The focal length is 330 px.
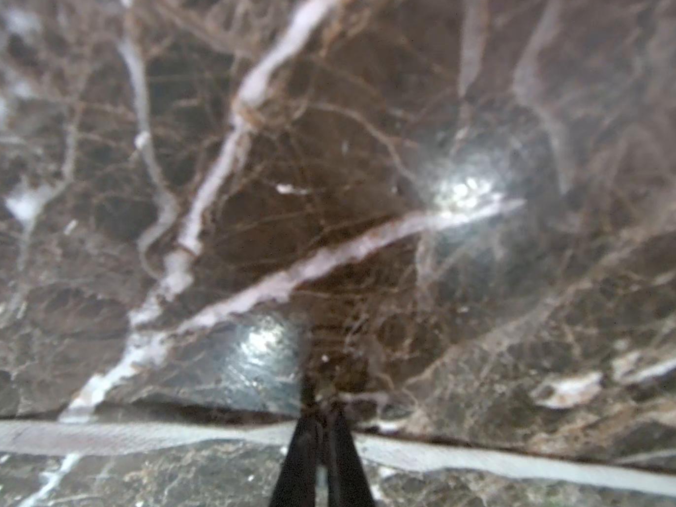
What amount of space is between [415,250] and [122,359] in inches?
3.15

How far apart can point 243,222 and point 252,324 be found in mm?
25

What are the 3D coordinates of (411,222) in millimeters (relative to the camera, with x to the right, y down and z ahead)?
(15, -6, 69)

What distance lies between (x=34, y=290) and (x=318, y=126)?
7.7 cm

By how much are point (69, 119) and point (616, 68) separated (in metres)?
0.097

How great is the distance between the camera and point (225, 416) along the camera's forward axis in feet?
0.316

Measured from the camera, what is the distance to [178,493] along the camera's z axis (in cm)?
11.4

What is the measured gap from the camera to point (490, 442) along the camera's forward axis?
10.1 centimetres

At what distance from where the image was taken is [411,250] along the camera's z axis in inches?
2.84

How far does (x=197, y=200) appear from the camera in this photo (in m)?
0.066

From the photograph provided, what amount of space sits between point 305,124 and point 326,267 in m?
0.029

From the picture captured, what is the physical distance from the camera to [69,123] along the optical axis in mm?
59

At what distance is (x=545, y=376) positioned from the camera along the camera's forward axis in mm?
89

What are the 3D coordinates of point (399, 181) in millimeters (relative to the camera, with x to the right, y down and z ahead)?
(12, -13, 65)

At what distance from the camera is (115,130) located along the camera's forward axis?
0.197 ft

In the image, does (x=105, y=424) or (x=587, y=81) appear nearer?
(x=587, y=81)

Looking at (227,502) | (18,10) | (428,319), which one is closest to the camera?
(18,10)

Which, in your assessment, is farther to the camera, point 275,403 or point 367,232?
point 275,403

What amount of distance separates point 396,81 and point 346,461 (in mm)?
74

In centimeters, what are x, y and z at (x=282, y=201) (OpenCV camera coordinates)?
(-1.1, -1.0, 6.7)

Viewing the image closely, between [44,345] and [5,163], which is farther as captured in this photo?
[44,345]

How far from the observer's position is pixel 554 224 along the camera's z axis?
7.0 cm

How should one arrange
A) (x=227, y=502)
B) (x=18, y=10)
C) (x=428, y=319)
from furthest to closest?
(x=227, y=502), (x=428, y=319), (x=18, y=10)
